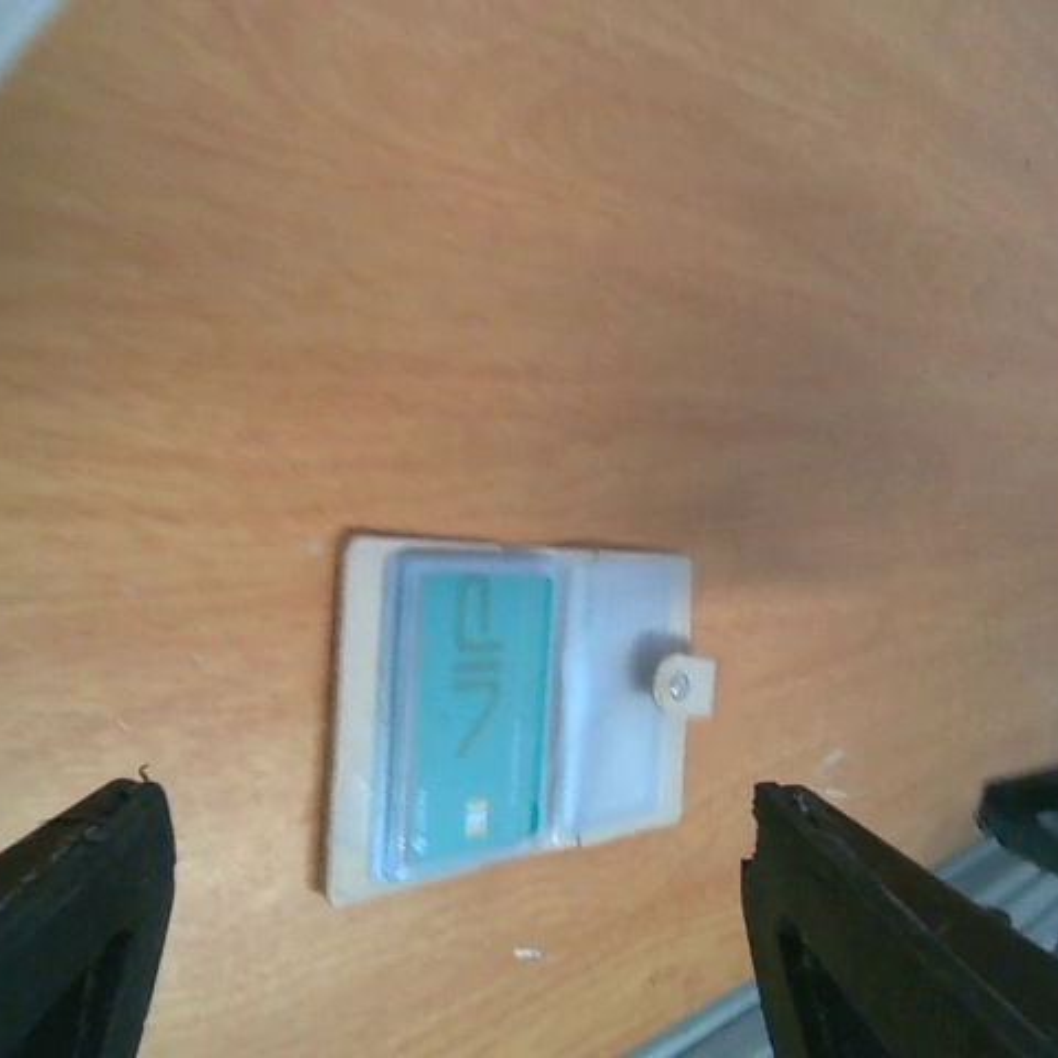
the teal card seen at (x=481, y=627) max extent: 8.8 cm
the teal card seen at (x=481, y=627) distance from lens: 26.3 cm
